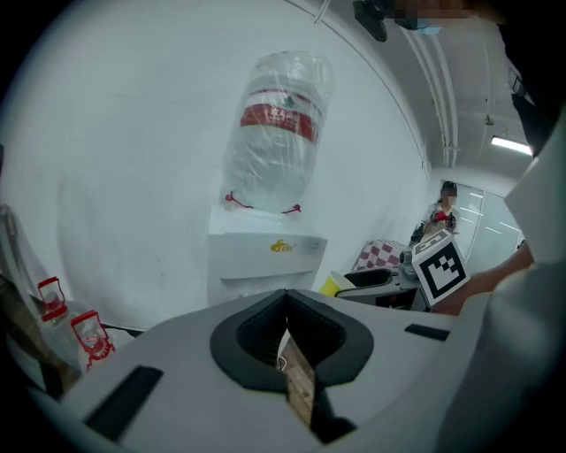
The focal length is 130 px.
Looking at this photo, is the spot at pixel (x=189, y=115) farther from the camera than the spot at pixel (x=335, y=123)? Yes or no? No
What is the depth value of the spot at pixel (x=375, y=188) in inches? Close to 33.5 inches.
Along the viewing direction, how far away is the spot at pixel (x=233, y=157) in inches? I'd say 10.2 inches.
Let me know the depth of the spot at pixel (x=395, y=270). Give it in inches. Looks like 7.4 inches.
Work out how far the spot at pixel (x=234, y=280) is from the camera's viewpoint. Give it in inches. About 10.0 inches.
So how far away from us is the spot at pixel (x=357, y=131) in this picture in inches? The camera is 24.2 inches from the spot at pixel (x=357, y=131).
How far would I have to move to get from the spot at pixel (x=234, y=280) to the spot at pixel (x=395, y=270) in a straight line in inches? 12.0 inches
